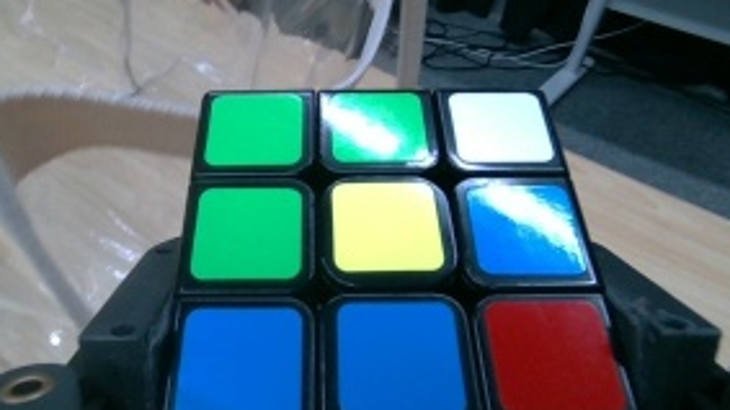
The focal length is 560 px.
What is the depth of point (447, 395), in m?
0.07
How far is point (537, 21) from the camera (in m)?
1.97
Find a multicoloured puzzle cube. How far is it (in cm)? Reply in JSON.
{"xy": [398, 377], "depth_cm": 7.0}
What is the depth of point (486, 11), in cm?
211.0
